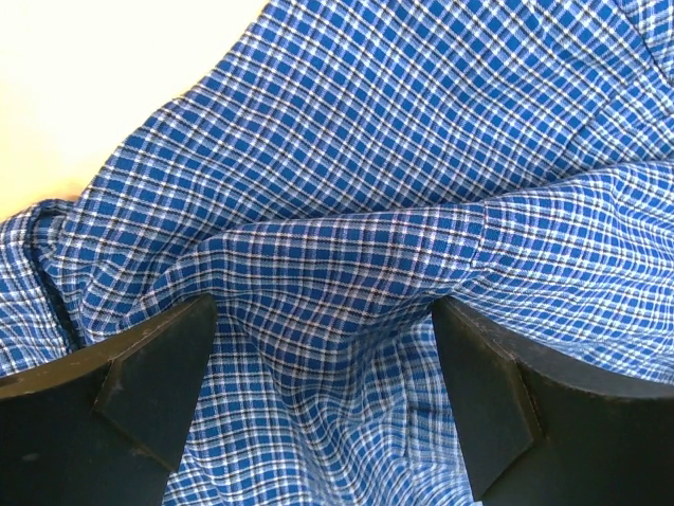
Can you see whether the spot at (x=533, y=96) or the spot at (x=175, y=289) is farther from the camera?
spot at (x=533, y=96)
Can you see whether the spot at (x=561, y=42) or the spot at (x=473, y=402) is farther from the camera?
spot at (x=561, y=42)
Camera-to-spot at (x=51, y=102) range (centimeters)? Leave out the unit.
13.6
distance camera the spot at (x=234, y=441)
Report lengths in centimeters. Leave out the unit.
14.4
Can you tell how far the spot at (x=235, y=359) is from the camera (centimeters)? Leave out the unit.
14.7
